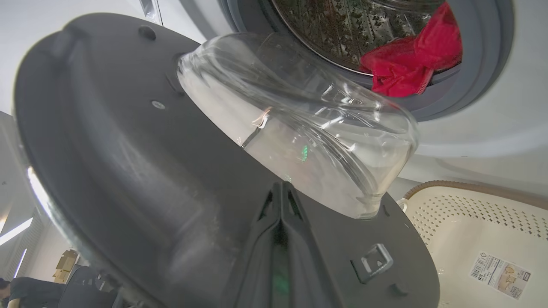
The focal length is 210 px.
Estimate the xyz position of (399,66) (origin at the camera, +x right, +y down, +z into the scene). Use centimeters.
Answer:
(20.7, -17.2, 33.6)

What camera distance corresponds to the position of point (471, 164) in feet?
1.066

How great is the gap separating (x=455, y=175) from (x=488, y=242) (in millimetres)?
173

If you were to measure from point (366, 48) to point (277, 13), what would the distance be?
0.613ft

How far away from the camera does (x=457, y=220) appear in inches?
18.57

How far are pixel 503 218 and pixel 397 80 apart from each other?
0.340 meters

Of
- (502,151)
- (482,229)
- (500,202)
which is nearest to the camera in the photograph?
(502,151)

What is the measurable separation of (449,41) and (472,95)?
0.305ft

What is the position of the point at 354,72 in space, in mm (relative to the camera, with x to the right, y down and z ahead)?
(157, -191, 400)

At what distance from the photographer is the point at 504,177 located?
0.307 metres

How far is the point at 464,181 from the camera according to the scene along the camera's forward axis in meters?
0.392

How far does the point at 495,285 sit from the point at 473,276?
3.7cm

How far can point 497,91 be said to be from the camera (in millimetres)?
206

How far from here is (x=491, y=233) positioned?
41.6cm

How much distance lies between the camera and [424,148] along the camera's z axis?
37.8 centimetres

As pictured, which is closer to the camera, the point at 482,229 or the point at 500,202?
the point at 500,202

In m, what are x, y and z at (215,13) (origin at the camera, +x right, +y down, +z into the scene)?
(-0.084, -0.234, 0.307)

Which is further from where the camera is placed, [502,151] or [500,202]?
[500,202]

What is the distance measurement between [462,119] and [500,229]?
1.017 feet

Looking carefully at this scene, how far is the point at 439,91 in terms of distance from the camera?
0.949ft

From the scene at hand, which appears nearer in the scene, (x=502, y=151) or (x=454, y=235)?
(x=502, y=151)

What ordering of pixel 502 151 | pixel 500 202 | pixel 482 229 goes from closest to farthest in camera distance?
pixel 502 151 < pixel 500 202 < pixel 482 229

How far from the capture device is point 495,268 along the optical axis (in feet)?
1.271
